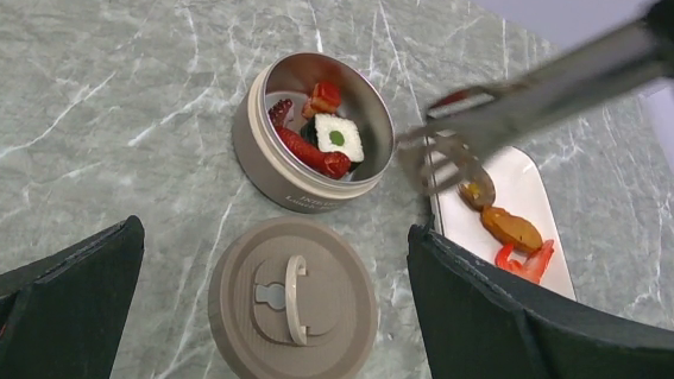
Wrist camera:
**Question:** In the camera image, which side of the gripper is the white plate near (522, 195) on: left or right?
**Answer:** right

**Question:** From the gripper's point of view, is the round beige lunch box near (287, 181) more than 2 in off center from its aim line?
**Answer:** yes

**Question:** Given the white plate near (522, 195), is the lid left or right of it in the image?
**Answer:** left

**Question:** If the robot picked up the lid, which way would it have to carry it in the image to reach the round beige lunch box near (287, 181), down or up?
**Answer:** up

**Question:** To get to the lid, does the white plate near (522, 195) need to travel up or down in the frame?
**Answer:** down

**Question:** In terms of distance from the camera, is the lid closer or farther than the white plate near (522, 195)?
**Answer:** closer

